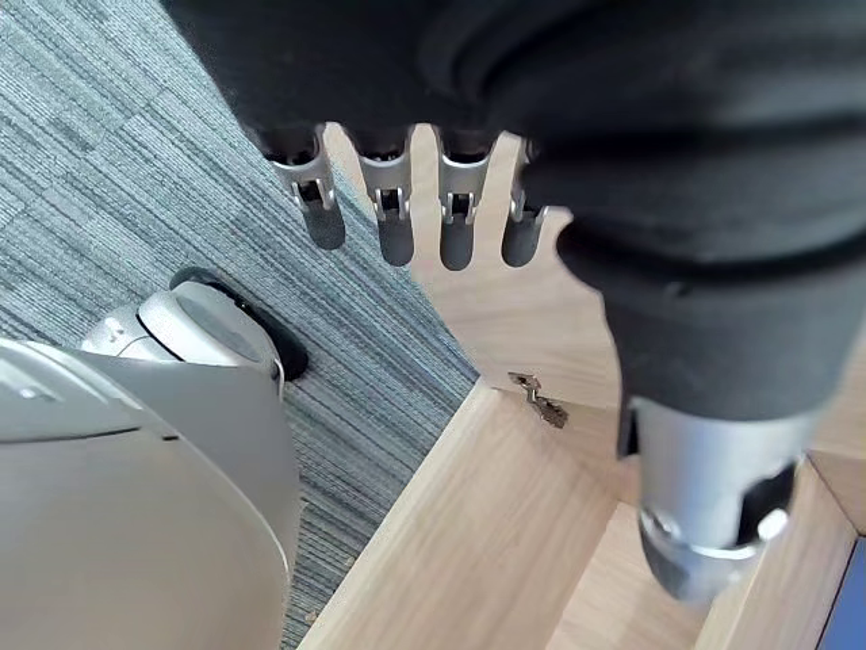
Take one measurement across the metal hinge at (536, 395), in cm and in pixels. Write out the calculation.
True span ≈ 10.0 cm
Endpoints: (517, 373), (563, 426)
Apparent span = √((563 − 517)² + (426 − 373)²) = 70 px
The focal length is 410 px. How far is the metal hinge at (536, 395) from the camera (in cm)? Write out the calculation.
Depth = focal length × true span ÷ apparent span = 410 × 10.0 ÷ 70 = 58.6 cm
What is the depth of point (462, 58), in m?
0.054
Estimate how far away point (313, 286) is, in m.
0.583
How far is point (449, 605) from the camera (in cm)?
60.1
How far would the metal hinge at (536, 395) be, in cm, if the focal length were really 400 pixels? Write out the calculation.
Depth = focal length × true span ÷ apparent span = 400 × 10.0 ÷ 70 = 57.1 cm
